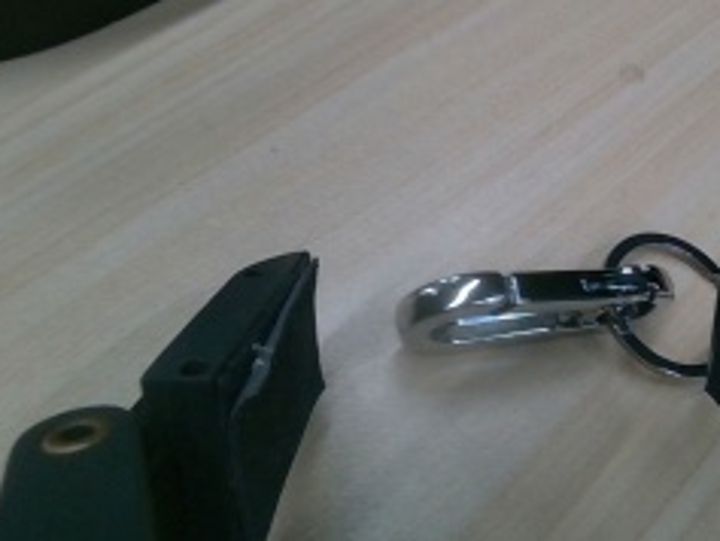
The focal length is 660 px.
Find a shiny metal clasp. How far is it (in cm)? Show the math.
Position in the image: (472, 308)
Edges: (396, 316), (671, 291)
Apparent size = sqrt((671 - 396)^2 + (316 - 291)^2) = 276 px
Physical size: about 4.3 cm
Depth = focal length * physical size / apparent size = 660 * 4.3 / 276 = 10.3 cm
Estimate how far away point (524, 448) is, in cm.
11.4
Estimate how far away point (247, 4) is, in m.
0.153
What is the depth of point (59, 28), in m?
0.138
